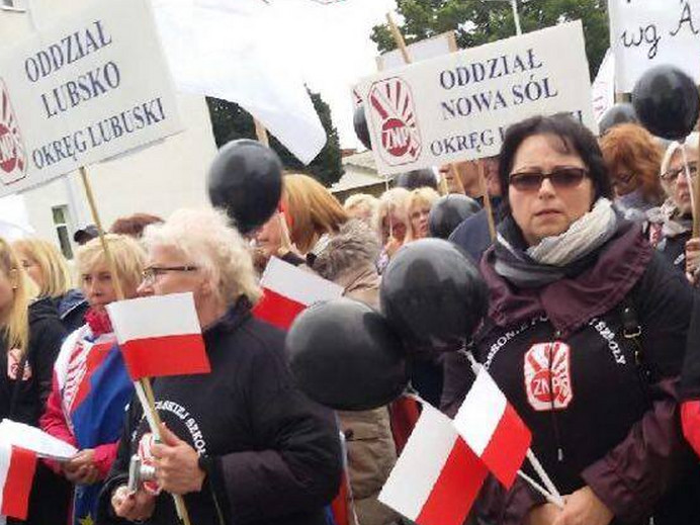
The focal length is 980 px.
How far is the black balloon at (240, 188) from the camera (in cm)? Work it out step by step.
Edges: (245, 139), (246, 237)
Real size ~ 37.3 cm
Size in the image = sqrt((246 - 245)**2 + (237 - 139)**2) = 98 px
Distance = focal length * real size / size in the image = 980 * 37.3 / 98 = 373.0 cm
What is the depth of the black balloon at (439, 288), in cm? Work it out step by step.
Edges: (434, 238), (435, 350)
Real size ~ 27.6 cm
Size in the image = sqrt((435 - 434)**2 + (350 - 238)**2) = 112 px
Distance = focal length * real size / size in the image = 980 * 27.6 / 112 = 241.5 cm
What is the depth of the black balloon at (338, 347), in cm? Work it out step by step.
Edges: (285, 352), (406, 352)
Real size ~ 29.5 cm
Size in the image = 406 - 285 = 121 px
Distance = focal length * real size / size in the image = 980 * 29.5 / 121 = 238.9 cm
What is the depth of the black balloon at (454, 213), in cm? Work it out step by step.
Edges: (429, 236), (471, 197)
Real size ~ 31.5 cm
Size in the image = sqrt((471 - 429)**2 + (236 - 197)**2) = 57 px
Distance = focal length * real size / size in the image = 980 * 31.5 / 57 = 541.6 cm
